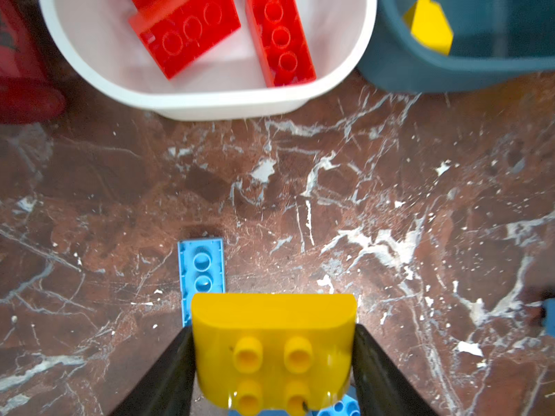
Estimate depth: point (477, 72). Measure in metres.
0.139 metres.
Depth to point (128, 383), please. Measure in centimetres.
18.0 centimetres.
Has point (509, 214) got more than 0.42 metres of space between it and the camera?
Nope.
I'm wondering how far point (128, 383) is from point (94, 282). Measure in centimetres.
7.9 centimetres.
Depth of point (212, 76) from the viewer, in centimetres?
17.4 centimetres.
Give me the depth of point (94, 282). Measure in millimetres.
173 millimetres.
